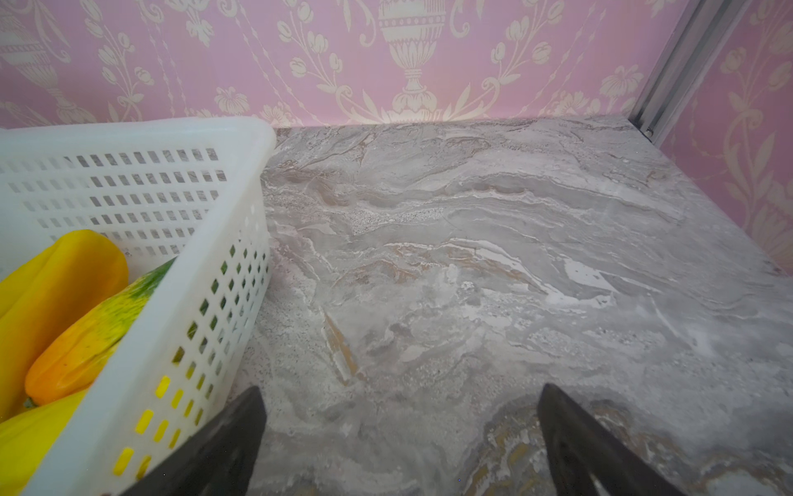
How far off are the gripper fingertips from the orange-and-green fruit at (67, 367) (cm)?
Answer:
17.1
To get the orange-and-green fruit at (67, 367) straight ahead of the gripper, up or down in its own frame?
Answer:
down
